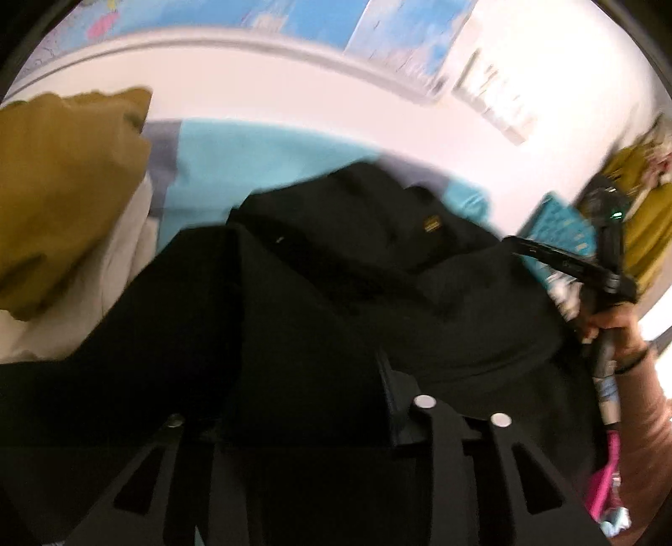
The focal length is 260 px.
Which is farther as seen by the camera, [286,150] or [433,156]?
[433,156]

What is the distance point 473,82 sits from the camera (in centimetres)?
28.1

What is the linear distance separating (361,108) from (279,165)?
0.465ft

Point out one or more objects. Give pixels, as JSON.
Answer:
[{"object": "large black coat", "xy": [357, 303]}, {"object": "mustard garment", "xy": [58, 189]}]

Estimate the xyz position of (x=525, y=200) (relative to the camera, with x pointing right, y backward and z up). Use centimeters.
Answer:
(58.4, -61.2, 26.4)

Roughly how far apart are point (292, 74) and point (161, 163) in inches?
7.29

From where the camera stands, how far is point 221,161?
25.1 centimetres

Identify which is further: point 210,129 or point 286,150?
point 286,150

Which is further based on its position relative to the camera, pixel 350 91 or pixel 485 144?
pixel 485 144

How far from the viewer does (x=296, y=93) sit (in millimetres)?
249

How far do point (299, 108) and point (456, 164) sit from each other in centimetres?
32.5

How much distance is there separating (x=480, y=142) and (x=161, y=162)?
0.535m

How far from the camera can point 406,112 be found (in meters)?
0.315

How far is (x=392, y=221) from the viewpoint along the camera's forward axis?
248mm

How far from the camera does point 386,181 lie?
0.934ft

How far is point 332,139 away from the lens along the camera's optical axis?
308 mm

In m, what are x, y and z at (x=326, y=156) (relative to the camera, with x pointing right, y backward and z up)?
(-0.015, -0.317, 0.174)

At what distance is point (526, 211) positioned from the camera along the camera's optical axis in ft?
2.174
